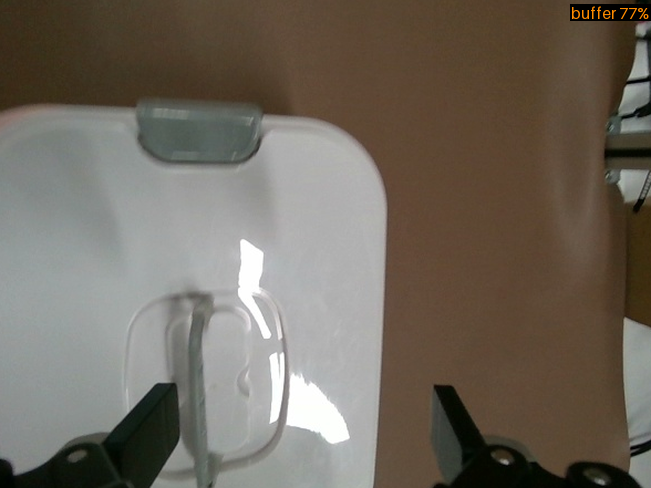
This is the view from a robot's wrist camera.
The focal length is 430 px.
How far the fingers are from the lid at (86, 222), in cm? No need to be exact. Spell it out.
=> seventeen centimetres
